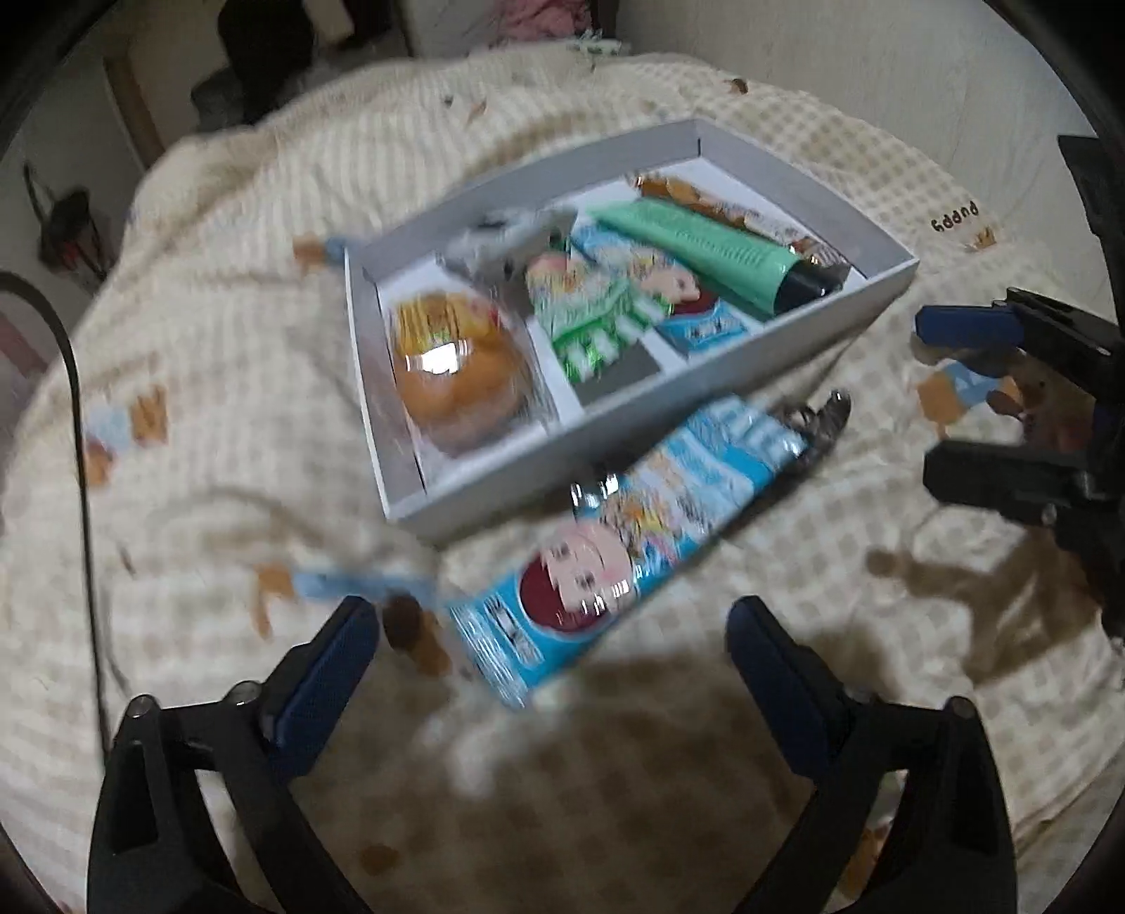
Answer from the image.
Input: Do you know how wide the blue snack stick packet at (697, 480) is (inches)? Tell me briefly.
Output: Just about 1.4in.
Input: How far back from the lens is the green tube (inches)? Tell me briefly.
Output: Roughly 6.2in.
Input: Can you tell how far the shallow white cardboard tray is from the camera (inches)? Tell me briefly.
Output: Roughly 5.8in.
